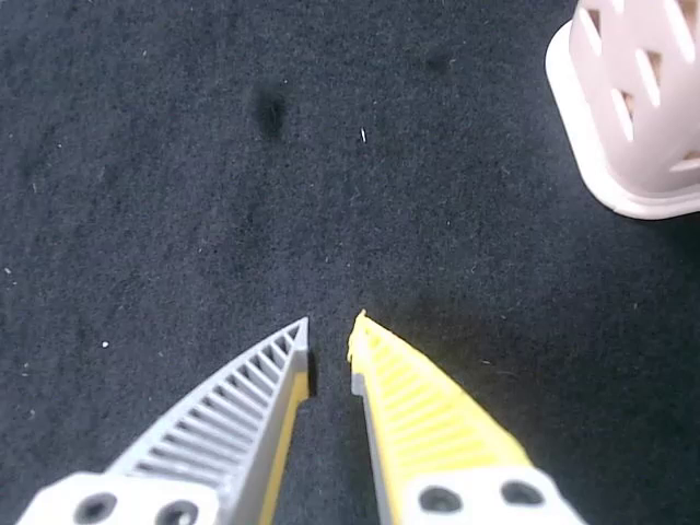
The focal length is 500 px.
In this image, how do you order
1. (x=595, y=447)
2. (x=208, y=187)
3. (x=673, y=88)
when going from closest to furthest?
(x=673, y=88)
(x=595, y=447)
(x=208, y=187)

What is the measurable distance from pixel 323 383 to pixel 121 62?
0.488 feet

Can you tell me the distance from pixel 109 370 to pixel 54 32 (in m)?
0.146

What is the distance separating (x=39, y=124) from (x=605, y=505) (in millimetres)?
231

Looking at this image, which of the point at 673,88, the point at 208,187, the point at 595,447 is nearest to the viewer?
the point at 673,88

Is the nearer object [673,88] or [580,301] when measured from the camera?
[673,88]

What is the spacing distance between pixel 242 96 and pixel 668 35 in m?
0.133

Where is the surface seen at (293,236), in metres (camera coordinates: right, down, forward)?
(-0.015, -0.007, 0.166)

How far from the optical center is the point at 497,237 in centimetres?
15.4

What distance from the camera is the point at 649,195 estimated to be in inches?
5.42

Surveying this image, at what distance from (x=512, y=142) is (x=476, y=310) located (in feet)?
0.185

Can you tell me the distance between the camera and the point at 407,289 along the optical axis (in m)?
0.154

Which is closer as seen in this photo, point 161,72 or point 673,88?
point 673,88

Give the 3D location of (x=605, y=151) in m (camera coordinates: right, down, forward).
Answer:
(0.076, -0.030, 0.142)

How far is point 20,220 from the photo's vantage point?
0.610 ft

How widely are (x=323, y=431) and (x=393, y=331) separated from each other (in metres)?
0.036

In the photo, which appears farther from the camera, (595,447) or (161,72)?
(161,72)

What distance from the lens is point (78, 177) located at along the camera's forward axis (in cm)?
18.6

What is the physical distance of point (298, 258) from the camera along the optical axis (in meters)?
0.163

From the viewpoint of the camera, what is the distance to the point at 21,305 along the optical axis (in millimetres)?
176

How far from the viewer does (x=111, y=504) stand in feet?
0.241

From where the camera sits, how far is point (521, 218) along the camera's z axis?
154mm

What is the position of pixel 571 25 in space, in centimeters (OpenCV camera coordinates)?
(6.9, -6.8, 14.8)
